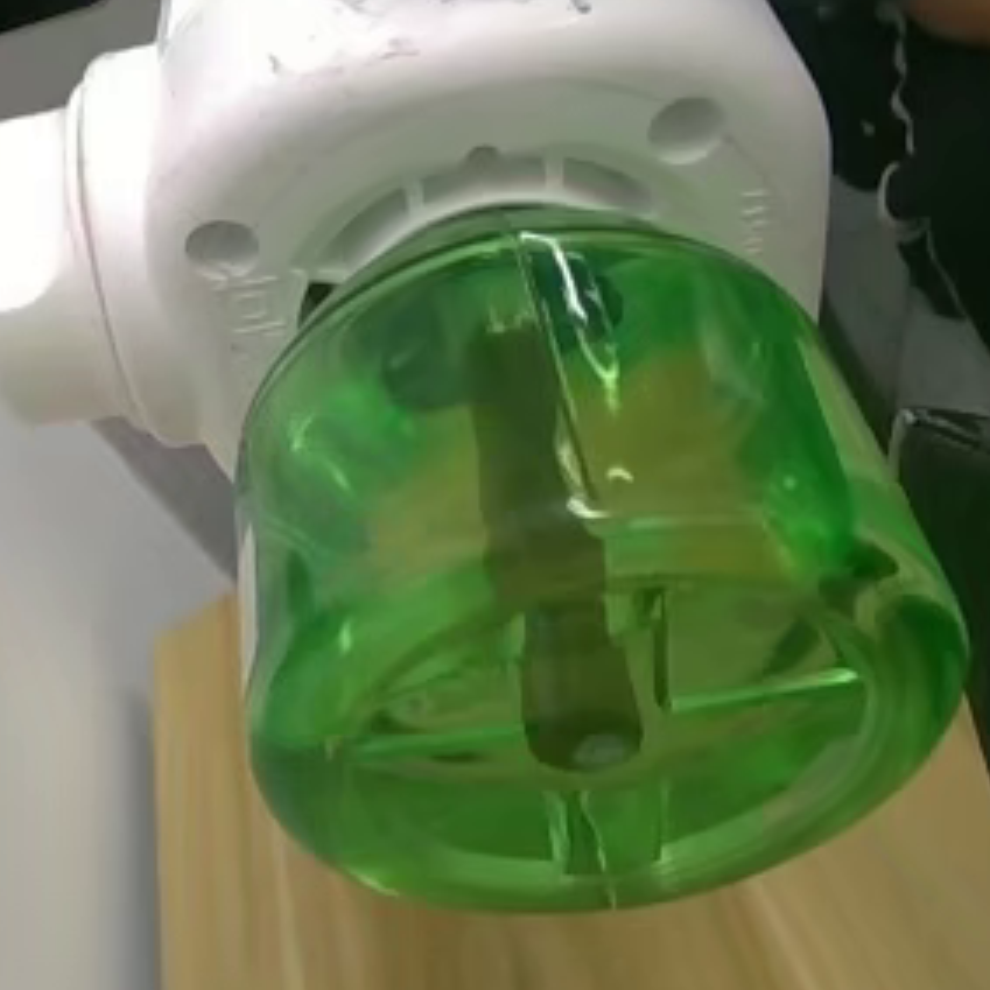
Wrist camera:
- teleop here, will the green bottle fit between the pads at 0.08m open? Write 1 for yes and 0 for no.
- 1
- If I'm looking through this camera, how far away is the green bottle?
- 0.078m
